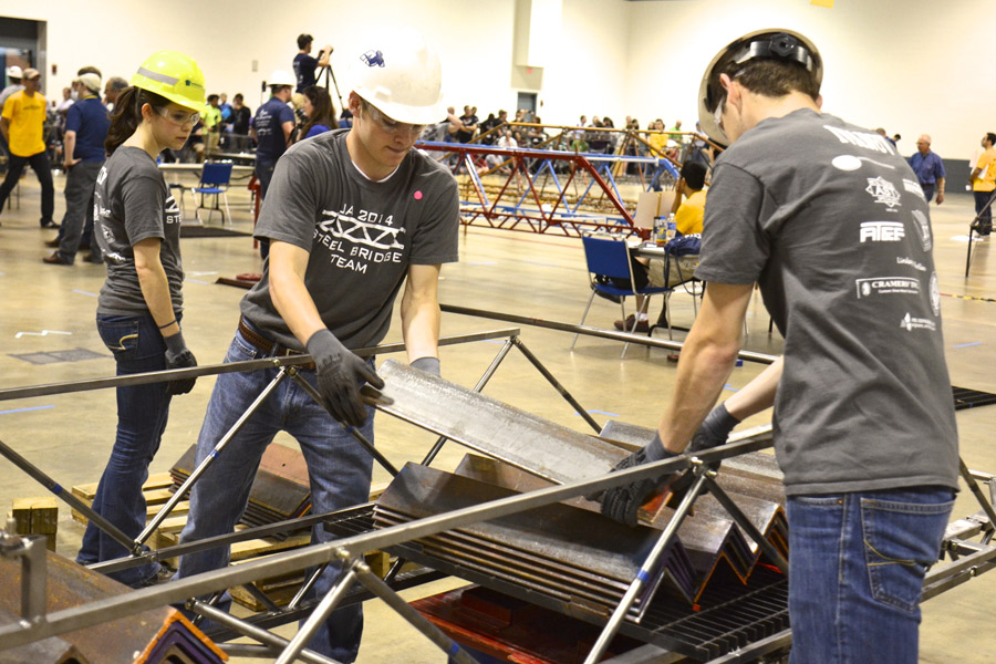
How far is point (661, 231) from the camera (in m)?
8.883
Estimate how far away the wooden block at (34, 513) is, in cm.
381.8
